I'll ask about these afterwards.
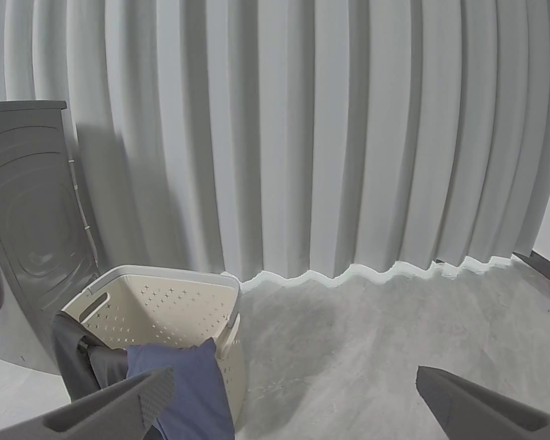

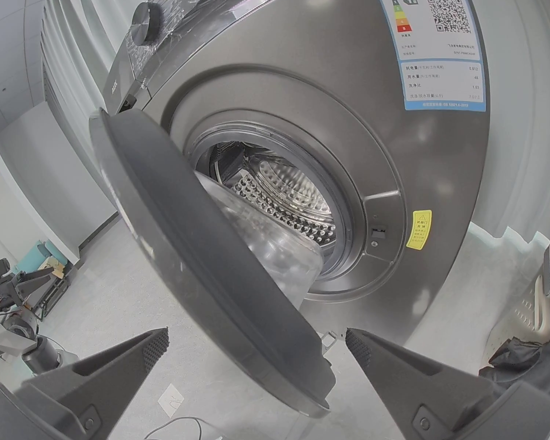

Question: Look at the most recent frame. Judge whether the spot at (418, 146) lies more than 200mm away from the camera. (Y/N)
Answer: N

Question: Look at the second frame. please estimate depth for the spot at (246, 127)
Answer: 212mm

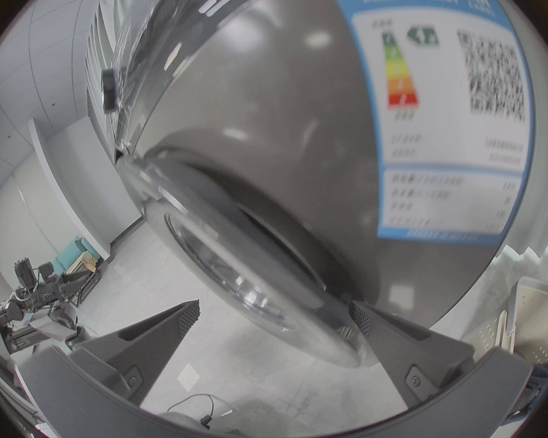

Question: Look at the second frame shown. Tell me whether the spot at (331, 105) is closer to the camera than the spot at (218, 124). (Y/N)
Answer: Y

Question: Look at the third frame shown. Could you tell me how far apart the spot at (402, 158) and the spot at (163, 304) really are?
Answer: 1278mm

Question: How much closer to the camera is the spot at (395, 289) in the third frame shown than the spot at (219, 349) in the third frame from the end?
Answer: 345mm

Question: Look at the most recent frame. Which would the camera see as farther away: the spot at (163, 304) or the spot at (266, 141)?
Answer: the spot at (163, 304)

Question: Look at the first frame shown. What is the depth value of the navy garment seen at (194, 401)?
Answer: 354mm

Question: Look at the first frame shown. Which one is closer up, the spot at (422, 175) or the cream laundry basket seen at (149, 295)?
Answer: the cream laundry basket seen at (149, 295)

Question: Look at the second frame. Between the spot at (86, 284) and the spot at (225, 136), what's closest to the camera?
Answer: the spot at (225, 136)

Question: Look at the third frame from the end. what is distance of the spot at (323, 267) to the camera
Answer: 1145mm

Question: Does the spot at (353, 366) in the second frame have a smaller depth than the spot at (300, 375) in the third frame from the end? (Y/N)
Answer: Y

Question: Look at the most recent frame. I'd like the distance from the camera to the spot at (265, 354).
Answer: 508mm

